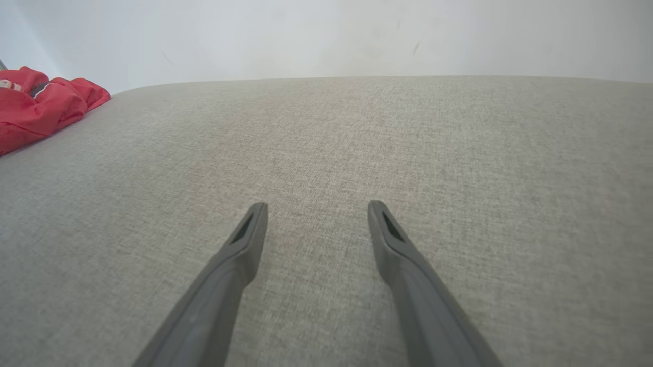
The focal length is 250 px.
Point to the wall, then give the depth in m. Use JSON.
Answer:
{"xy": [326, 35], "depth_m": 0.439}

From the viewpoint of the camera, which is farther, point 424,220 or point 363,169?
point 363,169

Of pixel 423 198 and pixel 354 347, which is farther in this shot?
pixel 423 198

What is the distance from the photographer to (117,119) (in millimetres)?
260

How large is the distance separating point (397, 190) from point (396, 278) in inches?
1.93

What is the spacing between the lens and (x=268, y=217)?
0.12 metres

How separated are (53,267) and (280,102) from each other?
0.20 meters

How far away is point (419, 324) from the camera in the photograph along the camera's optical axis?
2.41 inches

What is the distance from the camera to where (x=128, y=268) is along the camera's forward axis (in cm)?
10.7

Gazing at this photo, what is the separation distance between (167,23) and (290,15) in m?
0.31

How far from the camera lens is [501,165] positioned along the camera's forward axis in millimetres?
120

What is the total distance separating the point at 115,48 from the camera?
63.2 cm

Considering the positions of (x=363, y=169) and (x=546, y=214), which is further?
(x=363, y=169)

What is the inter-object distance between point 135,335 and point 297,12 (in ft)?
1.70

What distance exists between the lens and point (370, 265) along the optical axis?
0.09 m

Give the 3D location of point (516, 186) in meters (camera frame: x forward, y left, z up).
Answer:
(0.109, -0.084, 0.007)

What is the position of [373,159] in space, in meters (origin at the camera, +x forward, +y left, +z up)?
(0.136, -0.025, 0.024)

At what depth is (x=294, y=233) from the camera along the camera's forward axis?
4.20 inches
